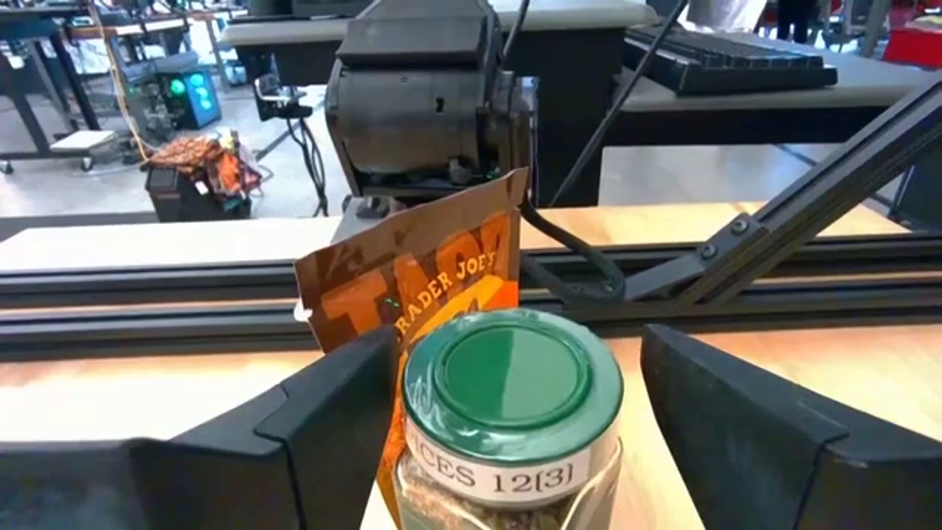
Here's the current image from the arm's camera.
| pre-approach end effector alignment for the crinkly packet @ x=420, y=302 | Left: 26 millimetres and up: 1 millimetre. |
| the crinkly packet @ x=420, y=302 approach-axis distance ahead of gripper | 27 millimetres. |
